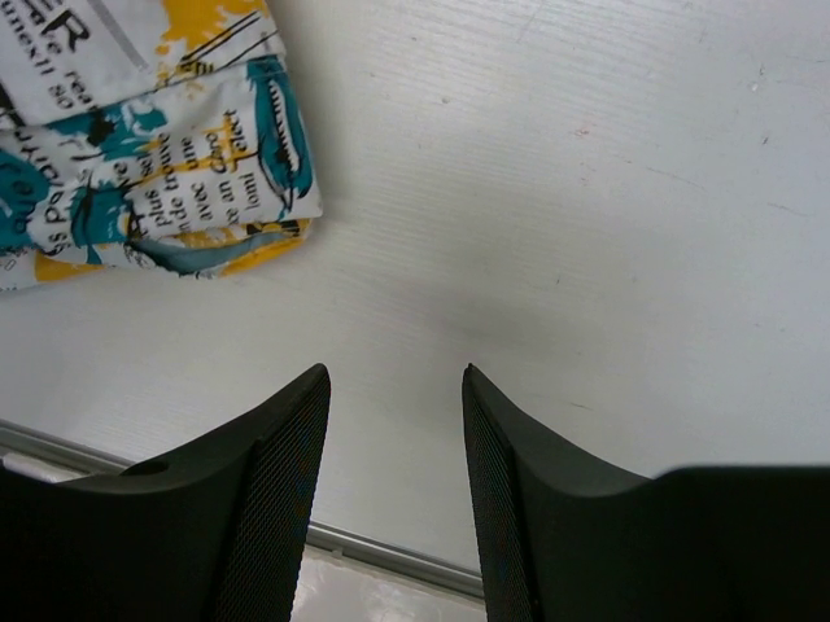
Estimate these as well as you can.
The vertical direction in the picture that takes the shorts @ (144,144) to the metal rail @ (378,551) is down.
Carrying the shorts @ (144,144) to the metal rail @ (378,551) means a horizontal move to the right in the frame.
the metal rail @ (378,551) is the destination; in depth from the camera, the shorts @ (144,144) goes farther
